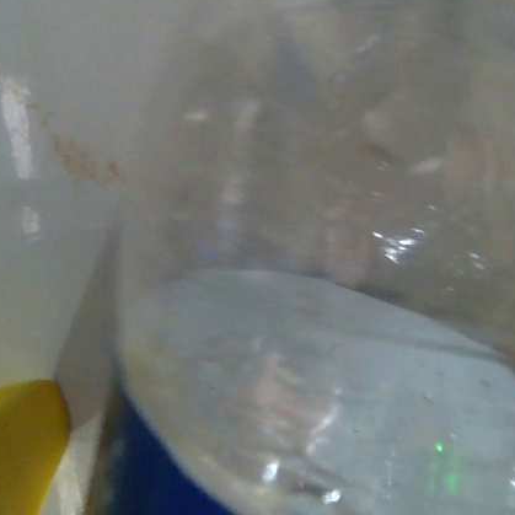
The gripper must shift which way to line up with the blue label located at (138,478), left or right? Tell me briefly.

Horizontally, the blue label located at (138,478) is offset from the gripper to the left.

